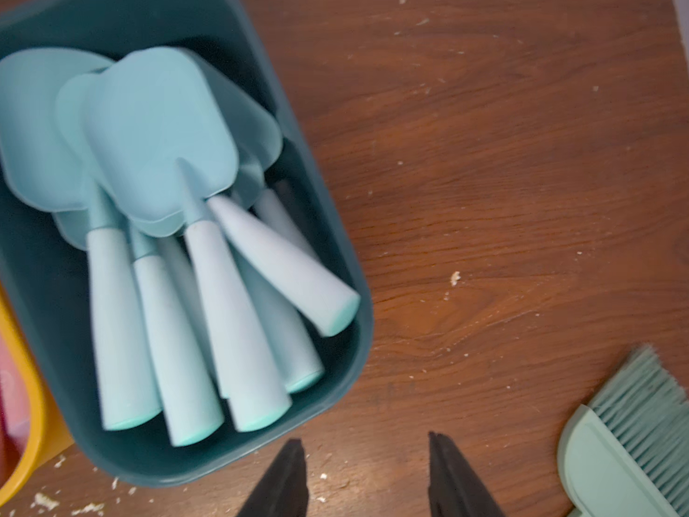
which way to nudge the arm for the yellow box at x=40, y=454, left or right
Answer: Left.
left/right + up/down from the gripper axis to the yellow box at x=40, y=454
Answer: Left 16.6cm; down 6.6cm.
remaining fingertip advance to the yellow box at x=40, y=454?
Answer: Around 4.6cm.
